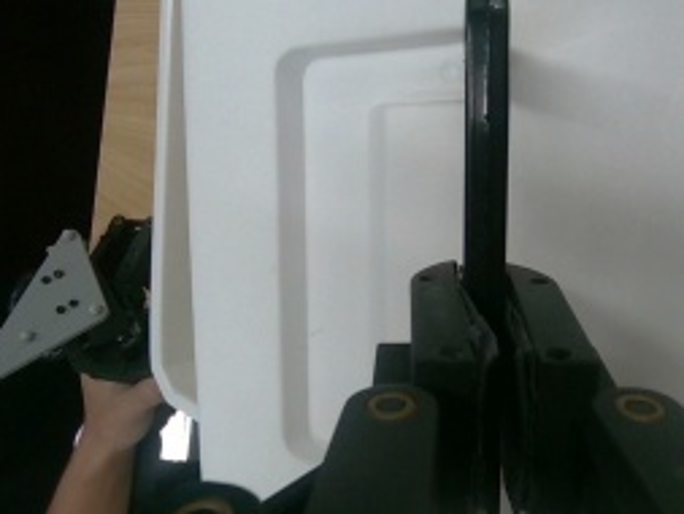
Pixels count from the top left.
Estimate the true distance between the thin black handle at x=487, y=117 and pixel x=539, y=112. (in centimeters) 4.1 cm
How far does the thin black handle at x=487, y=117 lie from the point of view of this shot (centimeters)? 7.9 cm
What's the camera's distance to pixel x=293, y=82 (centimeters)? 15.1 cm
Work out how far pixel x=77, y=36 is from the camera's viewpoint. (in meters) 1.047 m
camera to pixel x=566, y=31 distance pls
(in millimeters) 106 mm
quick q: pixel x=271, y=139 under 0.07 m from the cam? no
